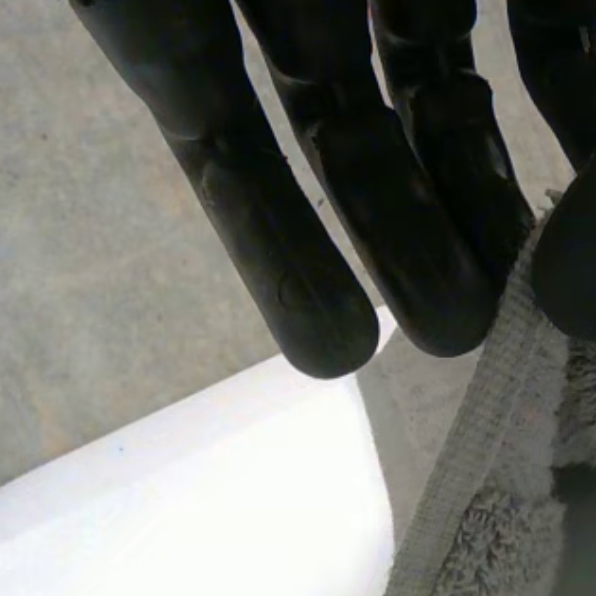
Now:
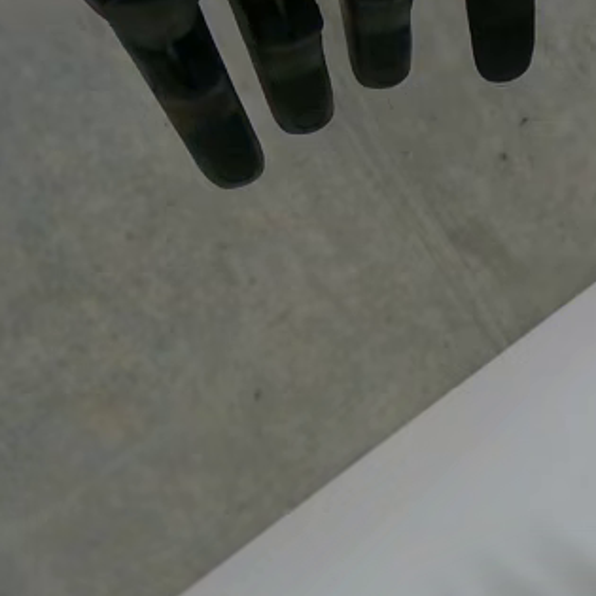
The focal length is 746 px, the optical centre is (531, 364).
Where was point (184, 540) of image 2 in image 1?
[223, 332]
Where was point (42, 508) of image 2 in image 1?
[91, 266]
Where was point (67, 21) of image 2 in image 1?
out of view
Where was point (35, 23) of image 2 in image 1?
out of view
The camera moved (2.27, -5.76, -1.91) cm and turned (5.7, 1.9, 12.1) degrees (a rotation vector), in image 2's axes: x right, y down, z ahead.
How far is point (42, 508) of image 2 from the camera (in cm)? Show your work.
Match in image 1: (91, 266)
Lens distortion: too large to triangulate
Depth: about 57.3 cm
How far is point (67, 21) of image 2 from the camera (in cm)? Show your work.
Match in image 1: out of view, so can't triangulate
Depth: about 55.0 cm
